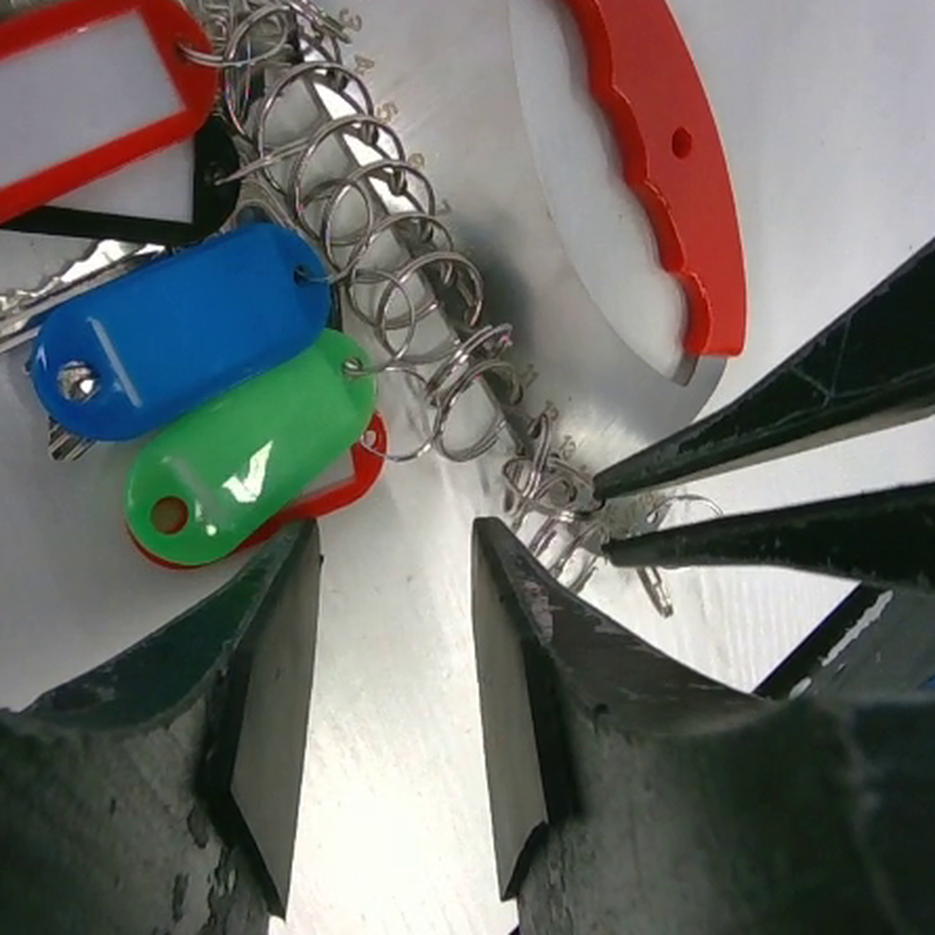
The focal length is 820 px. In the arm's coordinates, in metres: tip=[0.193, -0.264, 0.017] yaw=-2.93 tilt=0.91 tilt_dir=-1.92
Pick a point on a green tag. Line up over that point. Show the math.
Green tag: pixel (238, 456)
Spot straight below the gripper: (362, 523)
Offset right in the picture ≈ -0.029 m
Offset up in the picture ≈ 0.017 m
Picture right, in the arm's axes = (cos(yaw), sin(yaw)) = (cos(-2.93), sin(-2.93)) = (-0.978, -0.210)
Picture up, in the arm's axes = (-sin(yaw), cos(yaw)) = (0.210, -0.978)
Move = offset right * picture right + offset up * picture up = -0.029 * (-0.978, -0.210) + 0.017 * (0.210, -0.978) = (0.032, -0.011) m
Goal = tip + move = (0.193, -0.264) + (0.032, -0.011) = (0.225, -0.275) m
Distance to move = sqrt(0.032^2 + (-0.011)^2) = 0.034 m
Lined up before the move (within 0.02 m)? 0.034 >= 0.02, so no
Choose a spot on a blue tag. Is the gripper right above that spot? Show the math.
Blue tag: pixel (160, 341)
Spot straight below the gripper: (362, 523)
Offset right in the picture ≈ -0.040 m
Offset up in the picture ≈ 0.036 m
Picture right, in the arm's axes = (cos(yaw), sin(yaw)) = (cos(-2.93), sin(-2.93)) = (-0.978, -0.210)
Picture up, in the arm's axes = (-sin(yaw), cos(yaw)) = (0.210, -0.978)
Move = offset right * picture right + offset up * picture up = -0.040 * (-0.978, -0.210) + 0.036 * (0.210, -0.978) = (0.047, -0.027) m
Goal = tip + move = (0.193, -0.264) + (0.047, -0.027) = (0.240, -0.291) m
Distance to move = sqrt(0.047^2 + (-0.027)^2) = 0.054 m
Lined up (within 0.02 m)? 0.054 >= 0.02, so no
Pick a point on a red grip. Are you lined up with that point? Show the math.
Red grip: pixel (646, 85)
Spot straight below the gripper: (362, 523)
Offset right in the picture ≈ 0.068 m
Offset up in the picture ≈ 0.089 m
Picture right, in the arm's axes = (cos(yaw), sin(yaw)) = (cos(-2.93), sin(-2.93)) = (-0.978, -0.210)
Picture up, in the arm's axes = (-sin(yaw), cos(yaw)) = (0.210, -0.978)
Move = offset right * picture right + offset up * picture up = 0.068 * (-0.978, -0.210) + 0.089 * (0.210, -0.978) = (-0.048, -0.101) m
Goal = tip + move = (0.193, -0.264) + (-0.048, -0.101) = (0.145, -0.365) m
Distance to move = sqrt((-0.048)^2 + (-0.101)^2) = 0.112 m
Lined up (within 0.02 m)? 0.112 >= 0.02, so no
